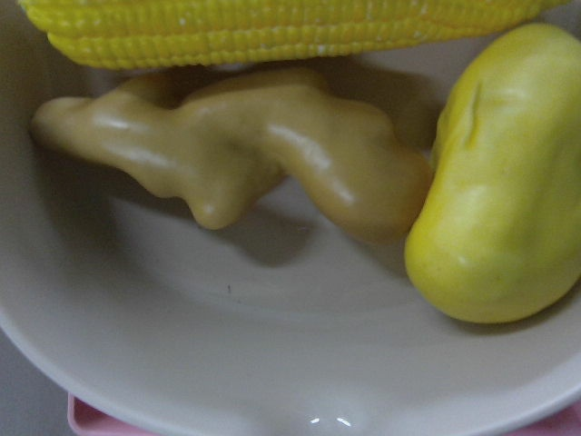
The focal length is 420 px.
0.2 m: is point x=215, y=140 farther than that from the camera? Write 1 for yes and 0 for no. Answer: 0
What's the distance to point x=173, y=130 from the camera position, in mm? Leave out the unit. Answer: 135
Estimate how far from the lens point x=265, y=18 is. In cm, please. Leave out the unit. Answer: 12.0
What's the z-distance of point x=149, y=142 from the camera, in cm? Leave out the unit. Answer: 13.5
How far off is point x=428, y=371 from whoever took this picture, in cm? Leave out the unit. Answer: 13.1
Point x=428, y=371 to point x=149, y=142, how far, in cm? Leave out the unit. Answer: 11.3
